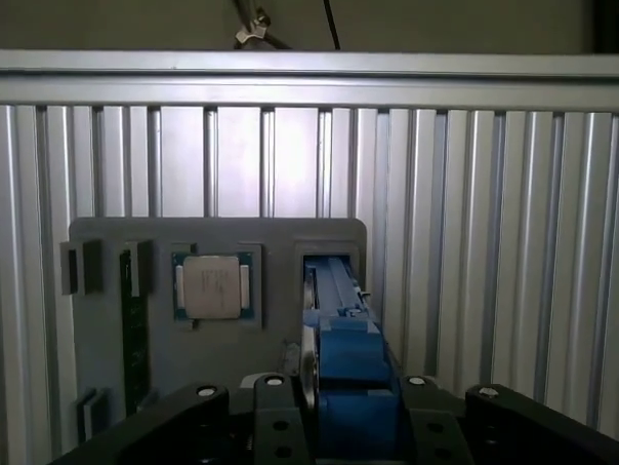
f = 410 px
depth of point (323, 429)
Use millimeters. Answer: 111 mm.
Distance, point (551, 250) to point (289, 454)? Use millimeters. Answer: 268 mm.
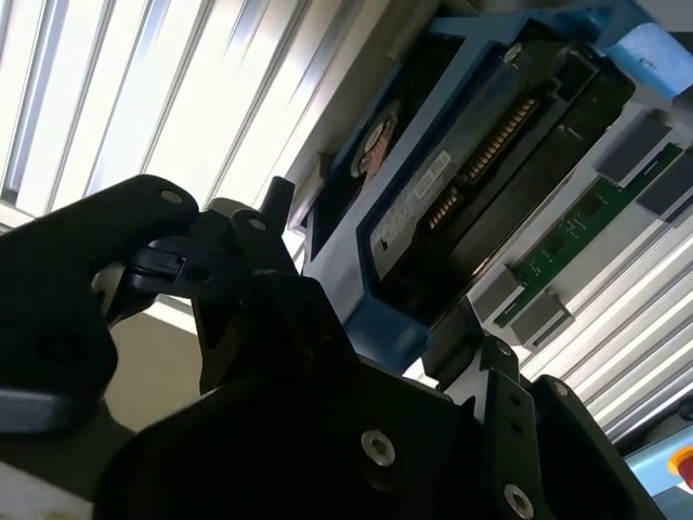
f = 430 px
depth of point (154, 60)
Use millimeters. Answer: 213 mm.
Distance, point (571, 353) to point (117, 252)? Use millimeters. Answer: 333 mm.
